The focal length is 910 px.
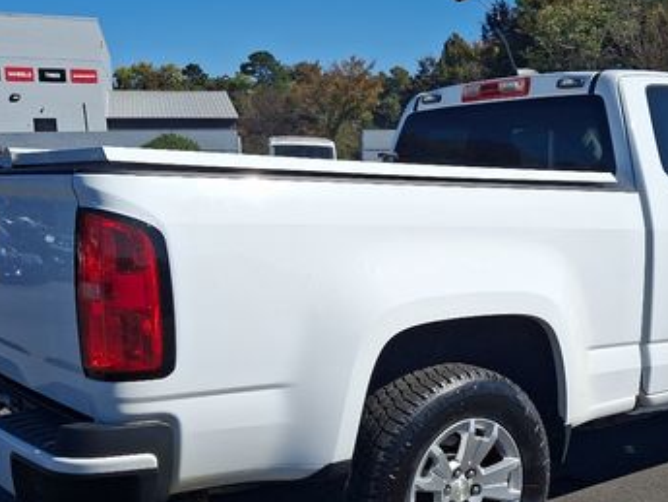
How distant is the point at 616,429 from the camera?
5328mm

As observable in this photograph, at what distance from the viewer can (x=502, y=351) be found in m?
3.54

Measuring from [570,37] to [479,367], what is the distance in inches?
1463

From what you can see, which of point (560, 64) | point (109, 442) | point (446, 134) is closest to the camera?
point (109, 442)

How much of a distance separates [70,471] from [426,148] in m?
3.00

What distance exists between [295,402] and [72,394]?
0.66 meters

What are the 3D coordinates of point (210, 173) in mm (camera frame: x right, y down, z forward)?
(-350, -219, 2689)

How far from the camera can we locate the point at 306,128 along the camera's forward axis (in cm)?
6433

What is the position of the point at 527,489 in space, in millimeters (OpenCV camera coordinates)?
(729, 900, 3317)

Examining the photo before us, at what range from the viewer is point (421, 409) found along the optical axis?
2.98 metres

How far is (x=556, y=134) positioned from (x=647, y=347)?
3.70 feet

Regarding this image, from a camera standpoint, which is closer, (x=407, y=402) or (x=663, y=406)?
(x=407, y=402)

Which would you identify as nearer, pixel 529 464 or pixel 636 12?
pixel 529 464

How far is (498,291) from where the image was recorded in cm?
316

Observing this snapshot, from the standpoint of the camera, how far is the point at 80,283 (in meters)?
2.69

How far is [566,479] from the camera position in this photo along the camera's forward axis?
14.8 feet

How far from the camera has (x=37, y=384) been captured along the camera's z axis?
3051mm

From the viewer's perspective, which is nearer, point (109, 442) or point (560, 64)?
point (109, 442)

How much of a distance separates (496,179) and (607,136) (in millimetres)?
925

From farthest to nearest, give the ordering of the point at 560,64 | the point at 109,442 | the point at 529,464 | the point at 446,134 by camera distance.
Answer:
the point at 560,64, the point at 446,134, the point at 529,464, the point at 109,442

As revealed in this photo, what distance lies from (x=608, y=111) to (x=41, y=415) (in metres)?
2.57

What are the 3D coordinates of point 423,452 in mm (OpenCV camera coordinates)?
(300, 681, 3015)

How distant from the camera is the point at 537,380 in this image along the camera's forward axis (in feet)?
11.8
